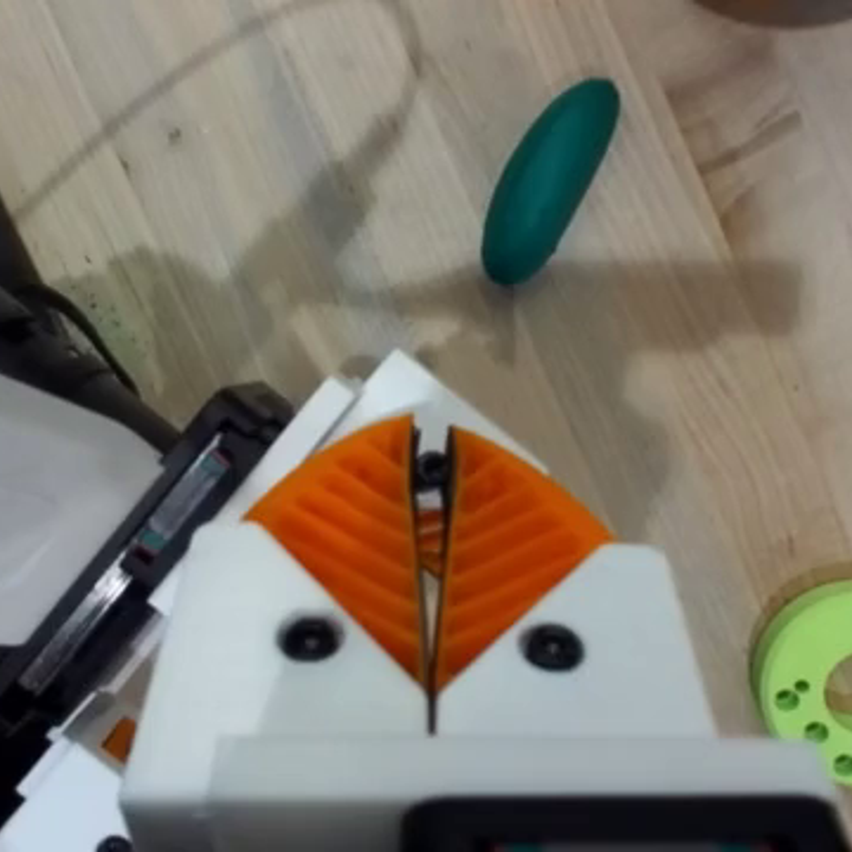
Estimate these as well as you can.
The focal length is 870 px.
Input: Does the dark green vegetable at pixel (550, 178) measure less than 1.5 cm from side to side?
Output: nope
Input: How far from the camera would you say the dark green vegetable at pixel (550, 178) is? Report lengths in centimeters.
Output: 33.6
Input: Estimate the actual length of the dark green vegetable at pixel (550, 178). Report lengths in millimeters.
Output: 90
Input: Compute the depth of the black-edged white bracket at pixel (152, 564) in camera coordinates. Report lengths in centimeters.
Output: 21.4
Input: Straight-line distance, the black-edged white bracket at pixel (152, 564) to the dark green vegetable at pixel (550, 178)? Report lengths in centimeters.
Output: 21.3
